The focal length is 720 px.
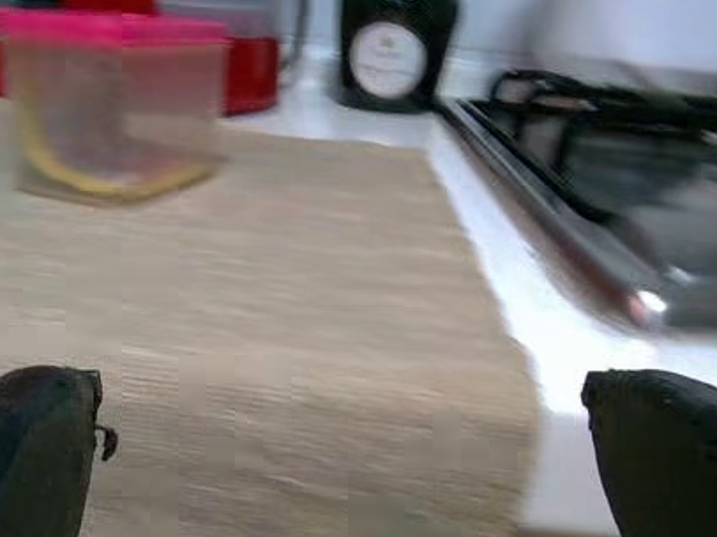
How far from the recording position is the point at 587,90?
1.592 feet

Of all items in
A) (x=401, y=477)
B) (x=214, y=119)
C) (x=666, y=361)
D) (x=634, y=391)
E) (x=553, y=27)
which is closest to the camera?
(x=634, y=391)

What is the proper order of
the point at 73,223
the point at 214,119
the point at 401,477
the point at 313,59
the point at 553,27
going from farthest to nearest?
the point at 313,59 > the point at 553,27 > the point at 214,119 > the point at 73,223 > the point at 401,477

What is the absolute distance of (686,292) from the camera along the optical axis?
0.209m

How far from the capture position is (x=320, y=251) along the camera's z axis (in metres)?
0.241

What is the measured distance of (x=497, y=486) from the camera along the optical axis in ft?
0.524

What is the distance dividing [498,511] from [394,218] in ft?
0.485

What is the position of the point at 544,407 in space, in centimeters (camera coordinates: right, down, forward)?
(4.2, 3.1, 16.3)

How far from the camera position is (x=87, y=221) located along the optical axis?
0.241m

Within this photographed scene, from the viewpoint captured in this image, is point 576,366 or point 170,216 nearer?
point 576,366

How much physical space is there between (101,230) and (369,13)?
1.287 feet

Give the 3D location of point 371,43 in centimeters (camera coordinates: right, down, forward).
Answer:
(0.9, -17.4, 57.2)

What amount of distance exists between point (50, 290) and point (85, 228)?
54 mm

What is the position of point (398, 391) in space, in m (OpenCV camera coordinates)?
(0.009, 0.027, 0.158)

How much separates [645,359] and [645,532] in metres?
0.106

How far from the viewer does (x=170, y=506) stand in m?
0.158

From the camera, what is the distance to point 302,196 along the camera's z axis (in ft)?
0.997

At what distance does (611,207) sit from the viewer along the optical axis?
0.283 meters

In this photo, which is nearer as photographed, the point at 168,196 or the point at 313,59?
the point at 168,196

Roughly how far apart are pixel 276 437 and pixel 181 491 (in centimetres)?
2.6

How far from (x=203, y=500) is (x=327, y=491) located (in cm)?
2.9

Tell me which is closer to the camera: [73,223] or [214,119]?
[73,223]

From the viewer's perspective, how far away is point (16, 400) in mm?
74
